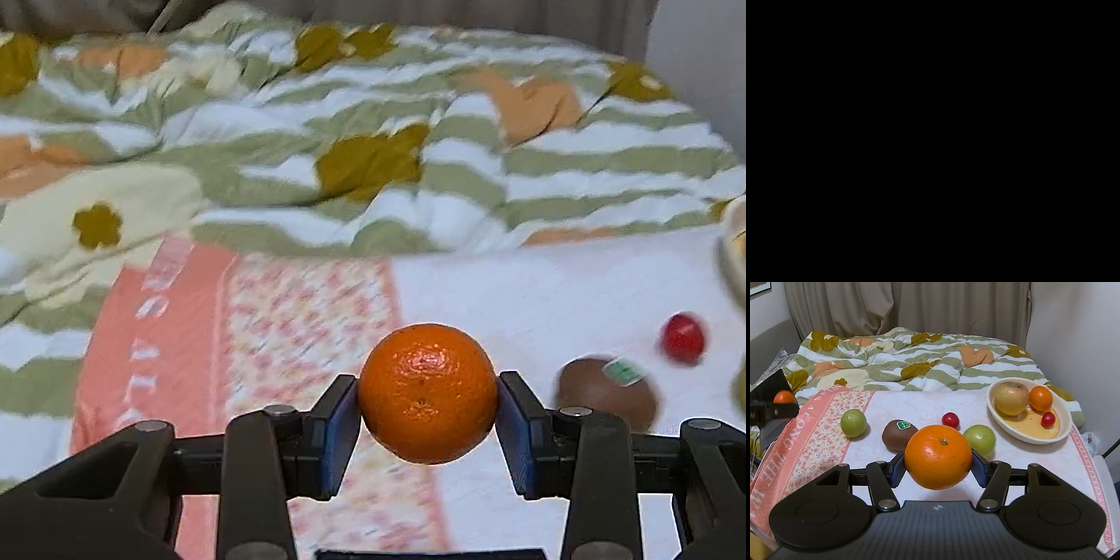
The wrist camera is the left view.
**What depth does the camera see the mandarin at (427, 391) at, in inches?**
The mandarin at (427, 391) appears at a camera distance of 5.2 inches.

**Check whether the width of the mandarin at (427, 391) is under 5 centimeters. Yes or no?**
yes

